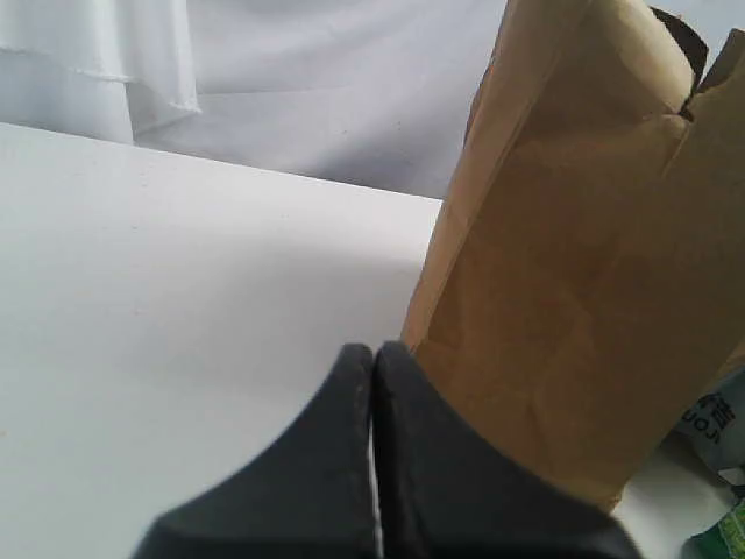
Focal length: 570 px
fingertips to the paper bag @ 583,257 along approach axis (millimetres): 128
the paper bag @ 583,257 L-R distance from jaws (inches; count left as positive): -3.5
